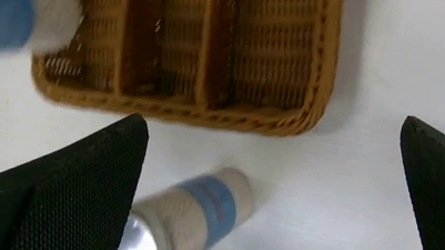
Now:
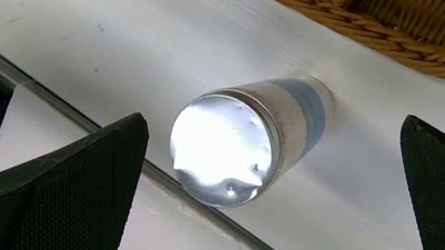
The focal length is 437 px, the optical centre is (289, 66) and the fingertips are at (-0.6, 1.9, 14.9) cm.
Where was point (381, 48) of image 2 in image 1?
[247, 129]
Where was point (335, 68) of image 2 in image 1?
[237, 154]
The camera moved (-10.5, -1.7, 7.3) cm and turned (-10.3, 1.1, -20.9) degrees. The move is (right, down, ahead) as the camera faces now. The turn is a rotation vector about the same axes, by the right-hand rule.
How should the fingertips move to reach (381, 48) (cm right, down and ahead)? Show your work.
In image 1: (247, 129)
Lens distortion: small
Corrected for the turn = (247, 129) rotated by (10.3, -1.1, 20.9) degrees = (233, 31)
Shift in x = 233 - 381 = -148 px
Pixels from centre = 233 - 289 = -56 px
Depth = (focal length * move right - pixels from centre * move ahead) / shift = (437 * (-10.5) - (-56) * 7.3) / (-148) = (-4588.5 - (-408.8)) / (-148) = -4179.7 / (-148) = 28.2 cm
Right of the camera = (x - centre x) * depth / focal length = (381 - 289) * 28.2 / 437 = 5.9 cm
Down from the camera = (y - centre y) * depth / focal length = (48 - 66) * 28.2 / 437 = -1.2 cm
Offset = (right, down, depth) - fingertips = (5.9, -1.2, 28.2) - (-0.6, 1.9, 14.9) = (6.5, -3.1, 13.3) cm
Is that point where the fingertips would close? no
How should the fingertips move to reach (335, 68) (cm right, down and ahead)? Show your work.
In image 1: (237, 154)
Lens distortion: small
Corrected for the turn = (237, 154) rotated by (10.3, -1.1, 20.9) degrees = (216, 51)
Shift in x = 216 - 335 = -119 px
Pixels from centre = 216 - 289 = -73 px
Depth = (focal length * move right - pixels from centre * move ahead) / shift = (437 * (-10.5) - (-73) * 7.3) / (-119) = (-4588.5 - (-532.9)) / (-119) = -4055.6 / (-119) = 34.1 cm
Right of the camera = (x - centre x) * depth / focal length = (335 - 289) * 34.1 / 437 = 3.6 cm
Down from the camera = (y - centre y) * depth / focal length = (68 - 66) * 34.1 / 437 = 0.2 cm
Offset = (right, down, depth) - fingertips = (3.6, 0.2, 34.1) - (-0.6, 1.9, 14.9) = (4.2, -1.7, 19.2) cm
Is that point where the fingertips would close? no
